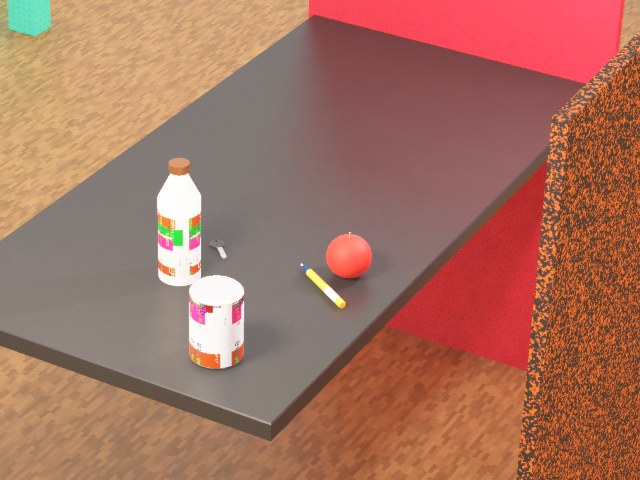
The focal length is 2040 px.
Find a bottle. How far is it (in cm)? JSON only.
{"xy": [179, 227], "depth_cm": 291.6}
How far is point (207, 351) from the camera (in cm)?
276.5
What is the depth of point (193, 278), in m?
2.97
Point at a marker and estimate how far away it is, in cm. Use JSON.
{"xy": [324, 287], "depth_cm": 295.5}
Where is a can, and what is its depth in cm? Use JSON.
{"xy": [216, 322], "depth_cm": 273.9}
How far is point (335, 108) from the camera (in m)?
3.47
